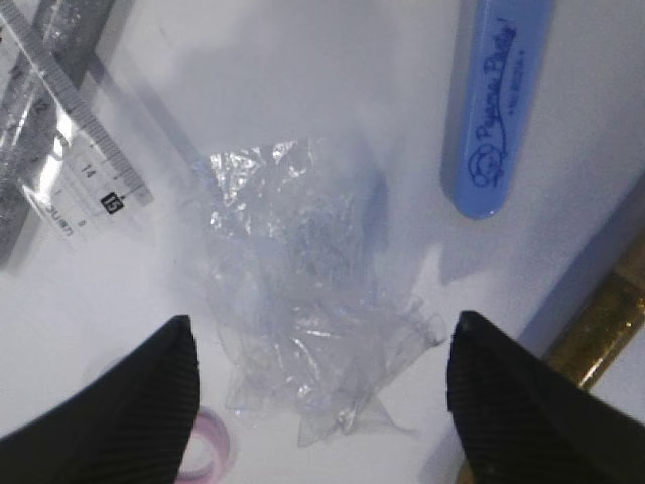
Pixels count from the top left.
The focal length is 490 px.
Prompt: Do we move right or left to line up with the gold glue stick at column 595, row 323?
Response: right

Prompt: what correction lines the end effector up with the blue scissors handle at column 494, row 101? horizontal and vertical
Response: 46 mm right, 48 mm up

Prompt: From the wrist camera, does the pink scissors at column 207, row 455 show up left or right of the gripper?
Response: left

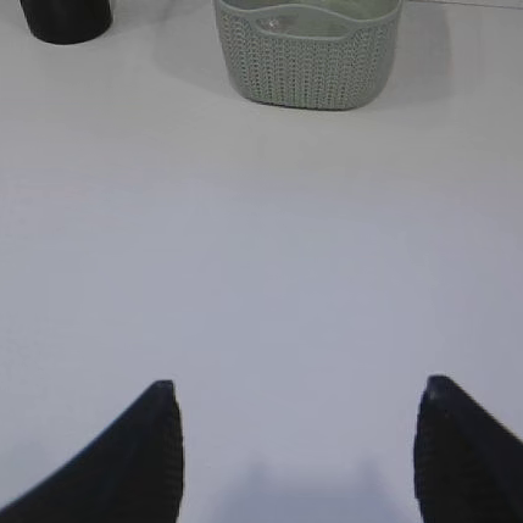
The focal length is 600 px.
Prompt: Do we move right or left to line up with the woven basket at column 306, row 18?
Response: right

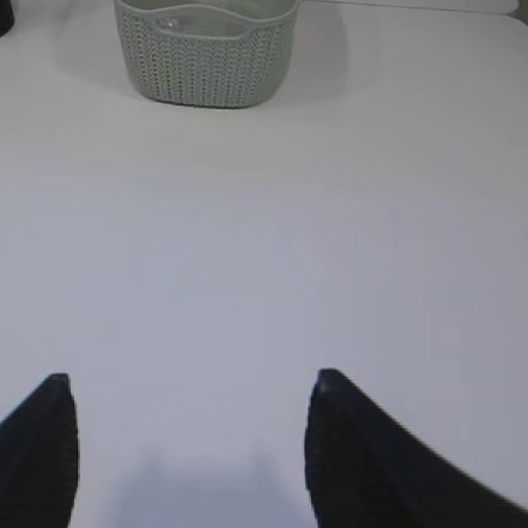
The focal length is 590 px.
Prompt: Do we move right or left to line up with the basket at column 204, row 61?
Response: right

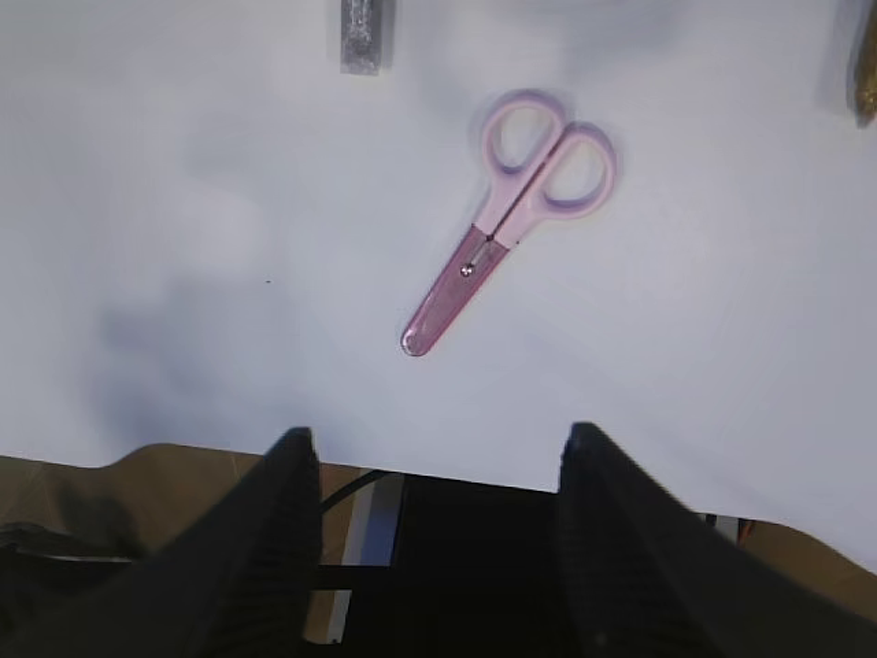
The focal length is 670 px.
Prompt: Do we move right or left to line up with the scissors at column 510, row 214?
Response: right

